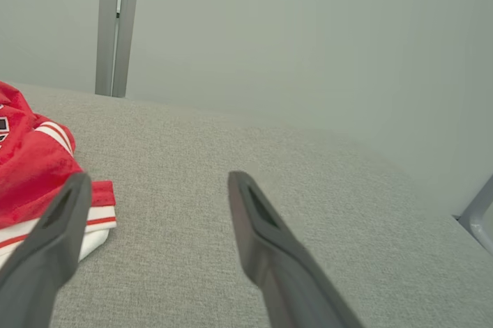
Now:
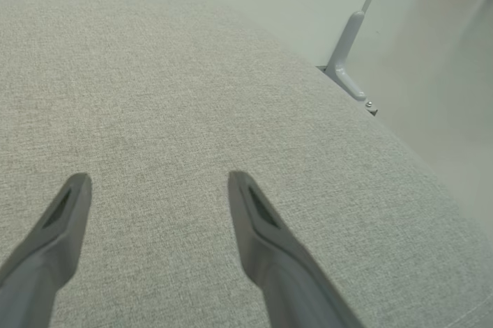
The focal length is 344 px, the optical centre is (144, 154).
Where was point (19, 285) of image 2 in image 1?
on the gripper
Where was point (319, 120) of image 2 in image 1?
[491, 309]
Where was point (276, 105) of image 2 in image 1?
[444, 282]
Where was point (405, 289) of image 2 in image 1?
out of view
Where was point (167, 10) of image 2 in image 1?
[324, 150]
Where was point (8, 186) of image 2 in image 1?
[202, 305]
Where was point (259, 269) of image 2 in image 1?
on the gripper
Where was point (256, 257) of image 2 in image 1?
on the gripper
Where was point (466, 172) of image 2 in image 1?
out of view
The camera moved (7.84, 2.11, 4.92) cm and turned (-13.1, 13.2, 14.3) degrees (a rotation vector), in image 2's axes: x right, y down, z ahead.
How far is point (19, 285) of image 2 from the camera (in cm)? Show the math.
In image 1: it moves with the camera, so can't triangulate
Estimated depth ~ 7.1 cm
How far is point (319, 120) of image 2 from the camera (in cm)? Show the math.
In image 1: (491, 309)
Lens distortion: too large to triangulate
Estimated depth ~ 28.4 cm
